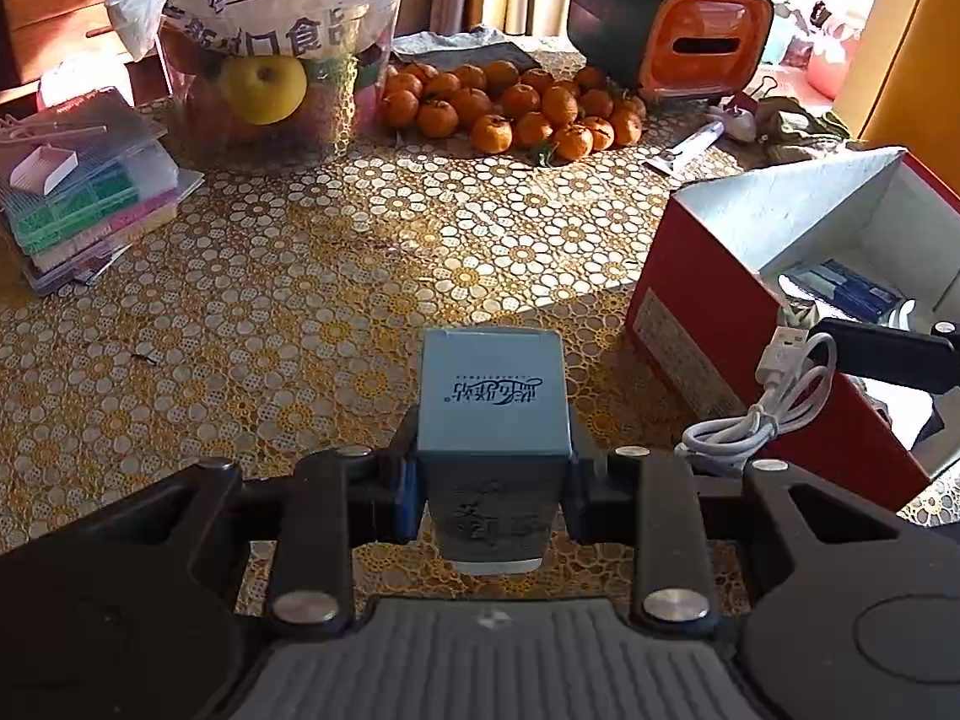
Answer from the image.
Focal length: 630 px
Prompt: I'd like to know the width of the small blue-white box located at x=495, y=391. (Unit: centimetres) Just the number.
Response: 2.8

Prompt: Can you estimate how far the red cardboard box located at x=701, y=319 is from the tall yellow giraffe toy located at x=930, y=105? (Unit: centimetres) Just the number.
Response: 66.9

